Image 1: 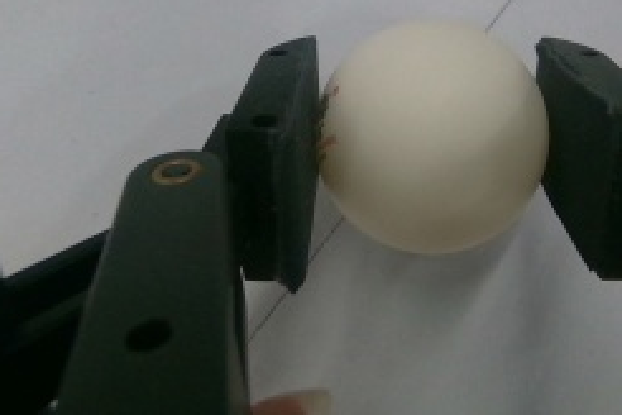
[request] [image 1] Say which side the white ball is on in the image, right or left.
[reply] right
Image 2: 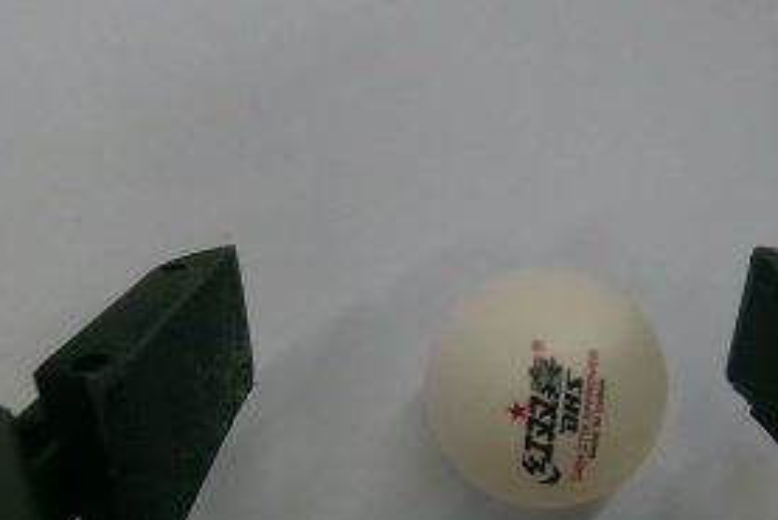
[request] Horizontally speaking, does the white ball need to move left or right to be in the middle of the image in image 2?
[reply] left
